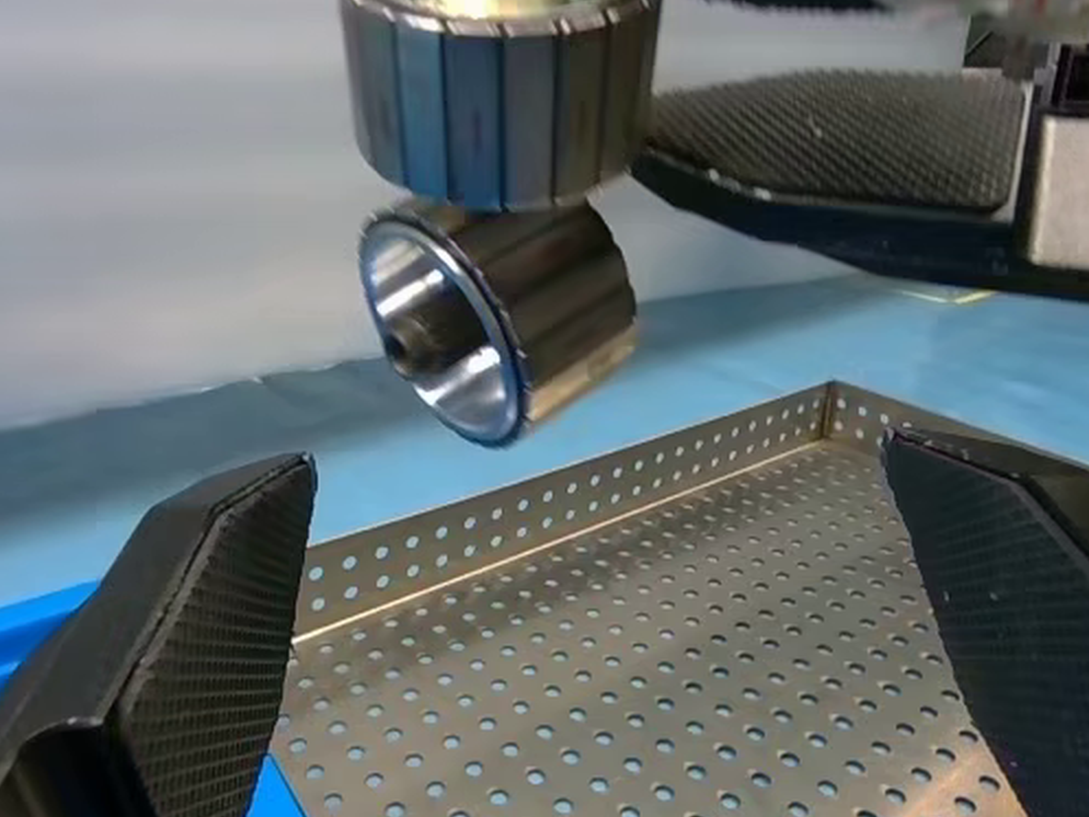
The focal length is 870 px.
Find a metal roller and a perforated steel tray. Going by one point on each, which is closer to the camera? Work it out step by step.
Metal roller: at (500, 60), depth ≈ 9.3 cm
Perforated steel tray: at (656, 653), depth ≈ 35.0 cm
Depths: 9.3 < 35.0
Answer: metal roller
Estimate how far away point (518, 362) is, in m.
0.11
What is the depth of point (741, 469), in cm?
51.3
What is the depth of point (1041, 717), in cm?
7.4
